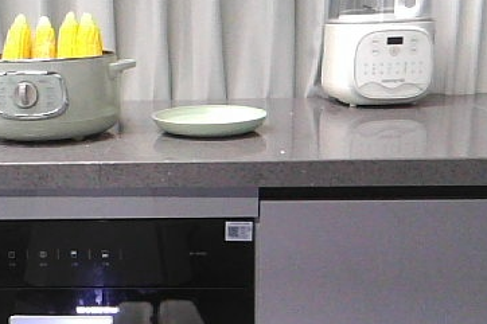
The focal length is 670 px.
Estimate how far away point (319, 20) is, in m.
1.469
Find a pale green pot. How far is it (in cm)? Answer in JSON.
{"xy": [45, 100], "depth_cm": 101.9}
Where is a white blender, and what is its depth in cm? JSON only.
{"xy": [377, 11], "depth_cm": 134.8}
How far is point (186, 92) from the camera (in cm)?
155.0
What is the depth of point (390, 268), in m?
0.955
